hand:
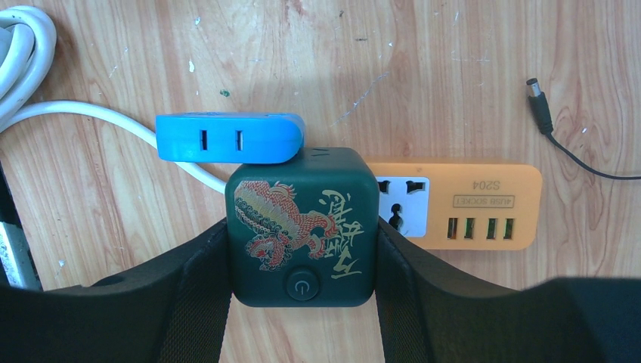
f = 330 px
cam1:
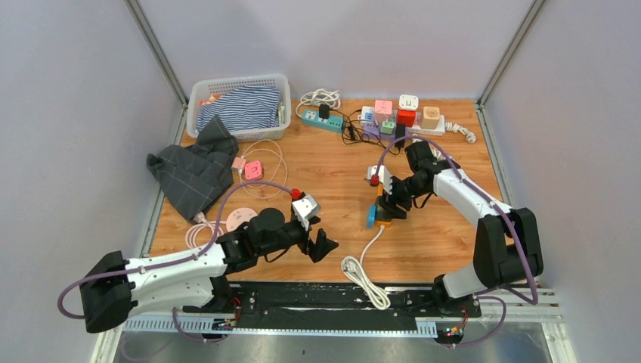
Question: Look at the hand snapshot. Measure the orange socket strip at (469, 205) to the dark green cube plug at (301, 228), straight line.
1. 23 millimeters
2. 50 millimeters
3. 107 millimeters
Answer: 3

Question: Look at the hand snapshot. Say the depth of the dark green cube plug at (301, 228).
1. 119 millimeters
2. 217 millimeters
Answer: 1

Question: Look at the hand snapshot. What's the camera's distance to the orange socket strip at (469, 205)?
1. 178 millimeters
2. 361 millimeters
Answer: 1

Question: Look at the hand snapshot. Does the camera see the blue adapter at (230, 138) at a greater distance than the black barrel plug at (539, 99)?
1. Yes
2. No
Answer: 2

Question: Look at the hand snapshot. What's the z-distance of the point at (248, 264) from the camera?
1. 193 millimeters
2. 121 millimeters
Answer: 2

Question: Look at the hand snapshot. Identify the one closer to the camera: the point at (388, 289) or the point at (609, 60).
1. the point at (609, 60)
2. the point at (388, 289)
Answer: 2

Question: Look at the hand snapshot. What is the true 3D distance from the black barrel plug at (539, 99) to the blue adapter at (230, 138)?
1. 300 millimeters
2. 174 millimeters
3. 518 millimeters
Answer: 2

